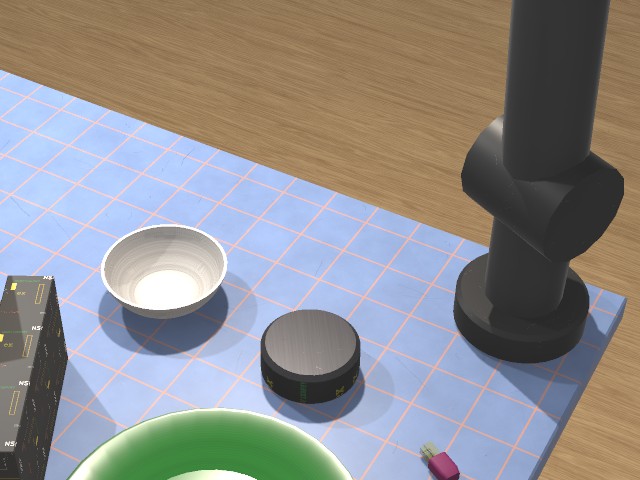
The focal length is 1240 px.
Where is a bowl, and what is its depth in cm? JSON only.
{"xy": [164, 270], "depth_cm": 115.1}
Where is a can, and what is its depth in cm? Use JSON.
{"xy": [310, 356], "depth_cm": 103.1}
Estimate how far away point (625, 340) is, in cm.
234.4
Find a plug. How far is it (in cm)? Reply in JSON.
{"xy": [439, 463], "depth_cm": 97.7}
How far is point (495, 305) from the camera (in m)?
1.077
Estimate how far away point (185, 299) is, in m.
1.123
